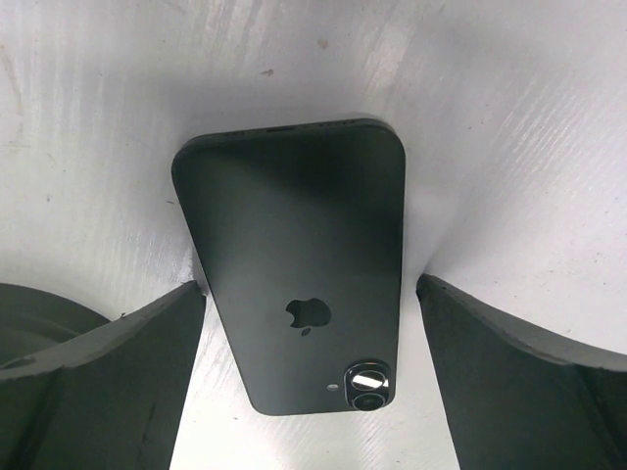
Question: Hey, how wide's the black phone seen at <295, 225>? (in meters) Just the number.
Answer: 0.070

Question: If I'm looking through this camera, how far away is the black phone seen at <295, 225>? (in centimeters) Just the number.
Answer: 12.5

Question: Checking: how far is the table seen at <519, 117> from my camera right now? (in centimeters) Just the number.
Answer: 11.1

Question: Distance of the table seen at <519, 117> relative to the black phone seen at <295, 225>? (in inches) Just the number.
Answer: 2.9

